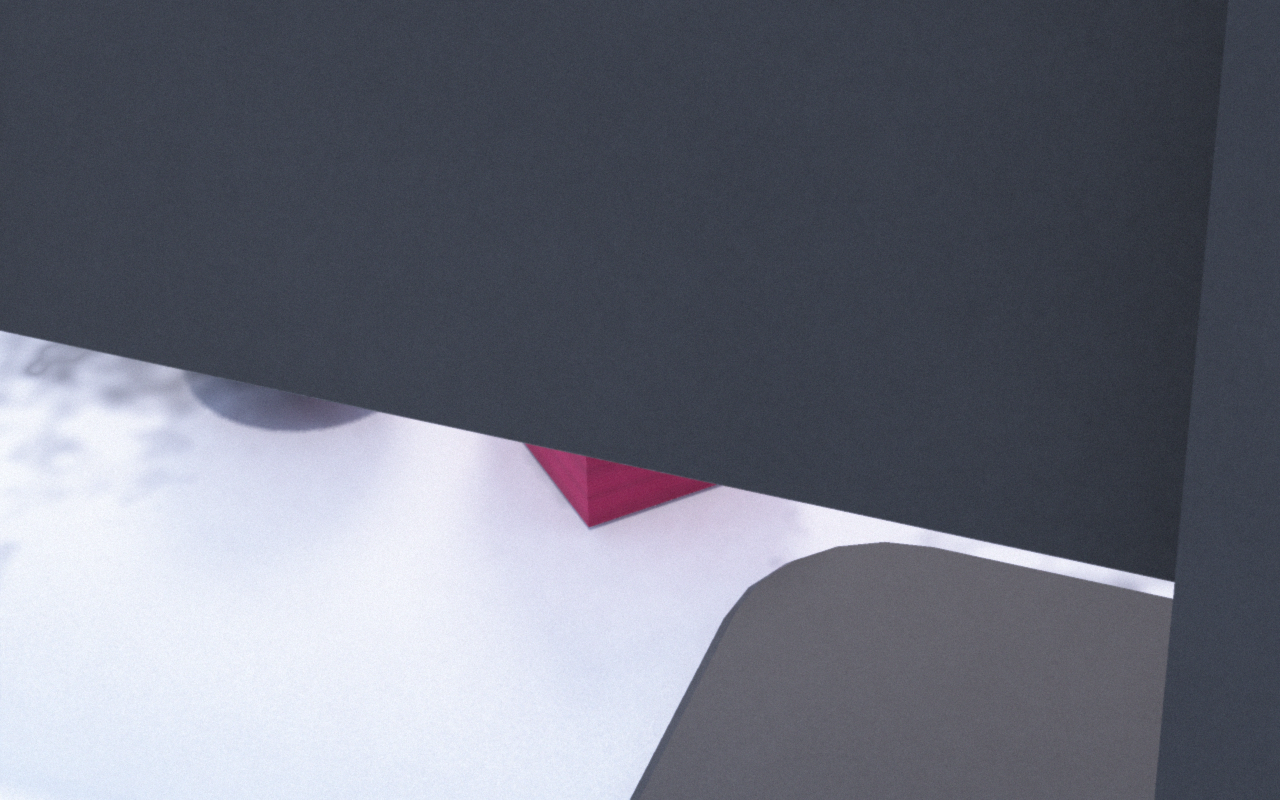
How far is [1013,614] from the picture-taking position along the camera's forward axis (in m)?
0.53

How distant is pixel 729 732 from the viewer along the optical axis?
515 mm

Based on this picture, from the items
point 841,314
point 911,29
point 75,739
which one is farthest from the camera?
point 75,739

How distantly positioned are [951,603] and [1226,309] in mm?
180

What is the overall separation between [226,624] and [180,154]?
0.13 metres

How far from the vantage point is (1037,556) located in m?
0.56

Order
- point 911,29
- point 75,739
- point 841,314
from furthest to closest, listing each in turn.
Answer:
1. point 75,739
2. point 841,314
3. point 911,29

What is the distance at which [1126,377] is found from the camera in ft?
1.32

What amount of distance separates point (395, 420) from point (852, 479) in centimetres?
17.5

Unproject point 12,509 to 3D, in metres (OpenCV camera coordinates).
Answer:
(-0.100, 0.017, 0.573)

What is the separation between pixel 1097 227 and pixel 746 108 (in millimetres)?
41

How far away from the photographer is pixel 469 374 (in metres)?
0.44

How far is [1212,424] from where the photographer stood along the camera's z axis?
0.37 meters

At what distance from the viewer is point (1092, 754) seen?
0.51 m

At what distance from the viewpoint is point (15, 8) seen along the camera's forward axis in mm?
428

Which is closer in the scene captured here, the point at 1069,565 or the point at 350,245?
the point at 350,245

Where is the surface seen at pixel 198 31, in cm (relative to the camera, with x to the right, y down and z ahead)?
(-5.1, -4.3, 42.0)

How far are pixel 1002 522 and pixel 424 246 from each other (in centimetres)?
7.6

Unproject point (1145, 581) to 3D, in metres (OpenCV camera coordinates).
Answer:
(0.078, 0.028, 0.554)

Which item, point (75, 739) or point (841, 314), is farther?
point (75, 739)

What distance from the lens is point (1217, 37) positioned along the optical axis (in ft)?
1.22

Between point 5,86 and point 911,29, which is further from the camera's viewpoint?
point 5,86

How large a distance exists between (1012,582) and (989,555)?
0.02 meters
